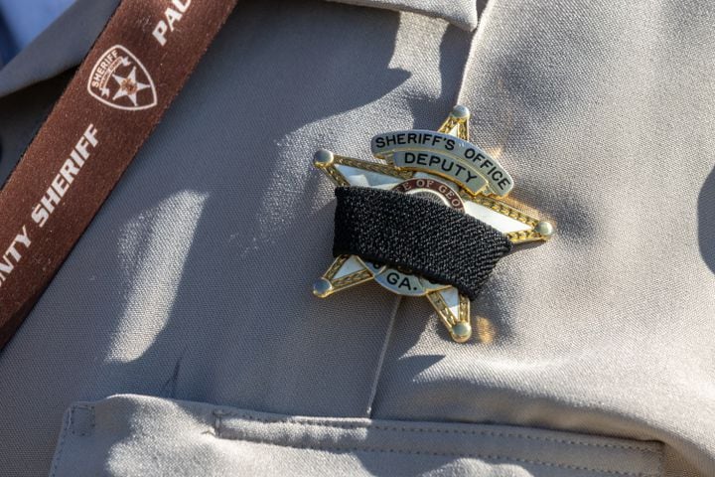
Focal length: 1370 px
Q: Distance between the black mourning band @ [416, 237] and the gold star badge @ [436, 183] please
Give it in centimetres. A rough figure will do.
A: around 2 centimeters
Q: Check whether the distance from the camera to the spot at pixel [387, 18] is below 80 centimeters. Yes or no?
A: yes
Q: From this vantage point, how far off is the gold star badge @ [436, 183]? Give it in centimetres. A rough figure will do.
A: around 42 centimeters
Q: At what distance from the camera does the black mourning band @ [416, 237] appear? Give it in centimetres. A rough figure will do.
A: around 41 centimeters
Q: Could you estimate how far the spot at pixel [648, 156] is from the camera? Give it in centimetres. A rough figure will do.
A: around 44 centimeters
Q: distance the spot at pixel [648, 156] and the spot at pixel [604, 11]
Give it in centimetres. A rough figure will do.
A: around 5 centimeters
